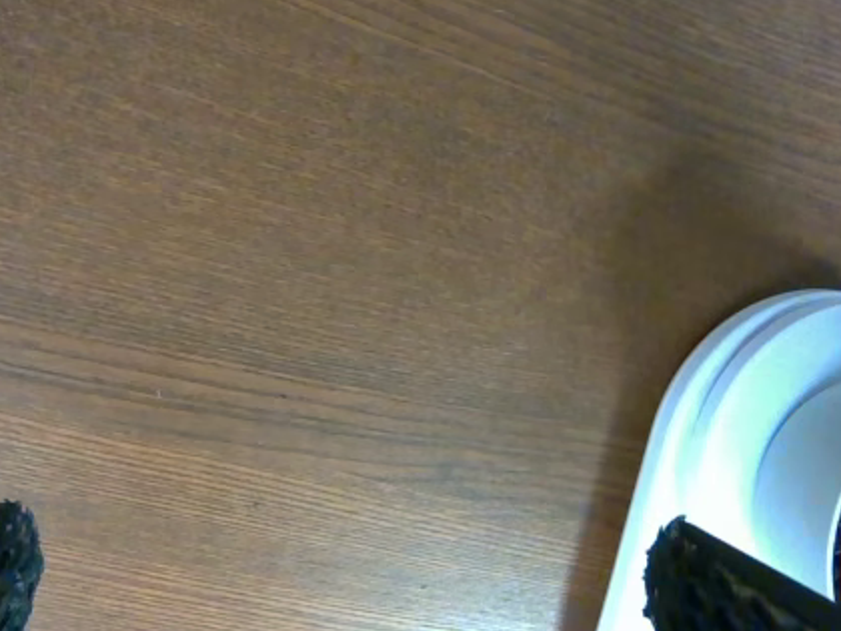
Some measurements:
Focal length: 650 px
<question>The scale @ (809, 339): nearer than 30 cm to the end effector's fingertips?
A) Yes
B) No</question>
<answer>A</answer>
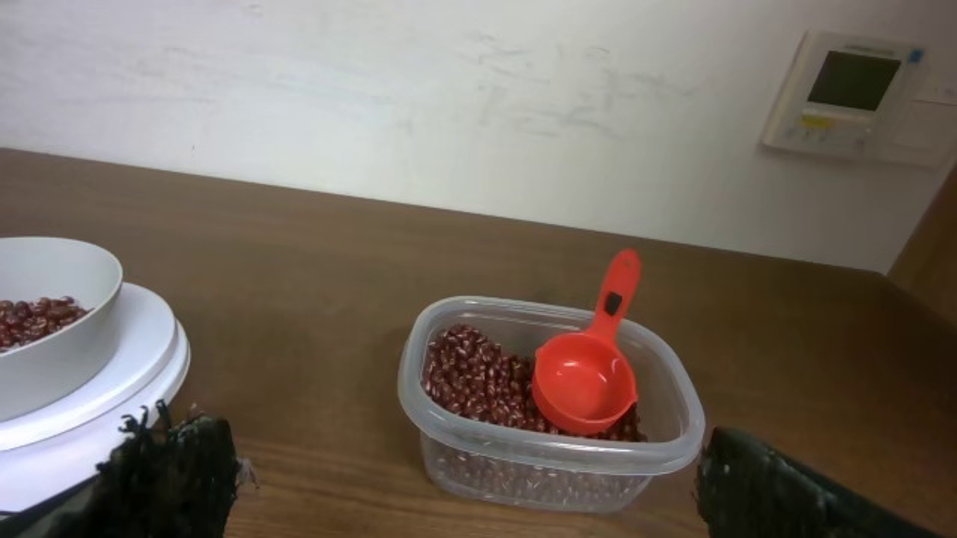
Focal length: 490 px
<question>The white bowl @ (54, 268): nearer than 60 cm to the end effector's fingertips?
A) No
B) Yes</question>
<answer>B</answer>
